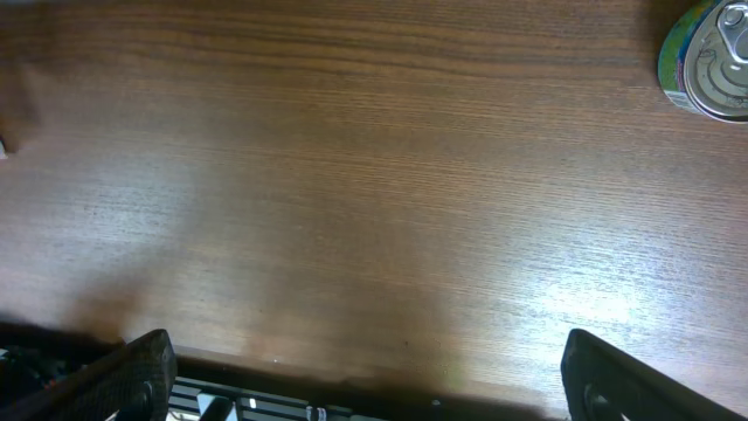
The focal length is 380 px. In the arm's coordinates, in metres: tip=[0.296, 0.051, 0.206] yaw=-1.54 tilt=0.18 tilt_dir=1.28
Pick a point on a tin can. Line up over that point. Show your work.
Tin can: pixel (703, 66)
Spot straight below the gripper: (420, 154)
Offset right in the image ≈ 0.158 m
Offset up in the image ≈ 0.066 m
Image right, in the arm's axes = (cos(yaw), sin(yaw)) = (cos(-1.54), sin(-1.54)) = (0.031, -1.000)
Image up, in the arm's axes = (-sin(yaw), cos(yaw)) = (1.000, 0.031)
Move = offset right × image right + offset up × image up = 0.158 × (0.031, -1.000) + 0.066 × (1.000, 0.031) = (0.071, -0.156) m
Goal = tip + move = (0.296, 0.051) + (0.071, -0.156) = (0.367, -0.105) m
Distance to move = √(0.071² + (-0.156)²) = 0.171 m
Lined up to begin with (within 0.02 m)? 0.171 ≥ 0.02, so no
